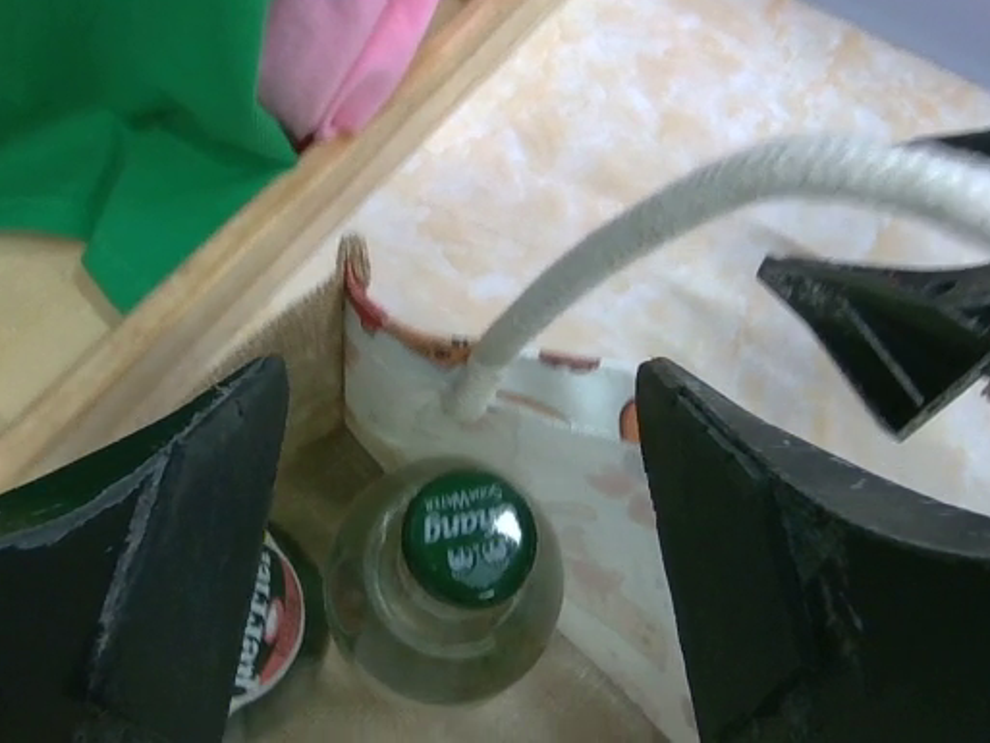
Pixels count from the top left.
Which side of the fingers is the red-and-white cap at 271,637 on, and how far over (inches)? 1.8 in to the left.
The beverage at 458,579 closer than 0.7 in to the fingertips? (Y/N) N.
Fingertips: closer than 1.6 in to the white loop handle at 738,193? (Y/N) N.
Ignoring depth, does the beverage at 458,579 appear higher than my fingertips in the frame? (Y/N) N.
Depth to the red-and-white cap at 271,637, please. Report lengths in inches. About 7.1 in.
